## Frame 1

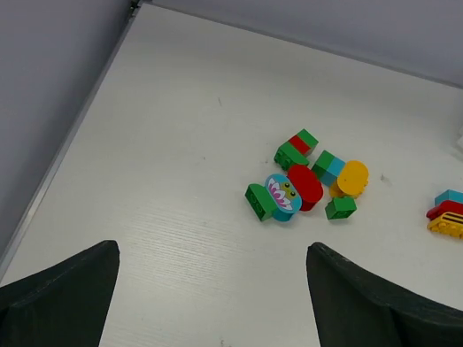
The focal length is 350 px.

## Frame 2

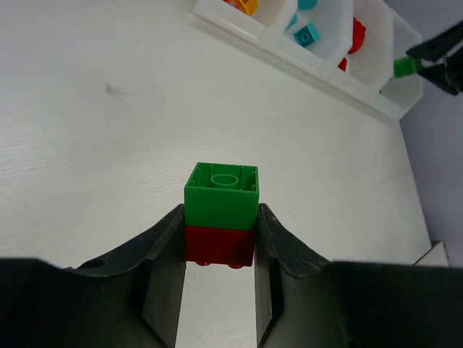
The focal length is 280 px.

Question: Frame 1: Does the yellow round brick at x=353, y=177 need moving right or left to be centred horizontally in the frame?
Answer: left

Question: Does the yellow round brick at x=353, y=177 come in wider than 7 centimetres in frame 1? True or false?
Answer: false

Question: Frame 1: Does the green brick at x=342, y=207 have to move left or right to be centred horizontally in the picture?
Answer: left

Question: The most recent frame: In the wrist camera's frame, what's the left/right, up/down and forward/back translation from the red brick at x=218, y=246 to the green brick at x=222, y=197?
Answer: 0.2 centimetres to the right; 2.3 centimetres up; 1.0 centimetres back

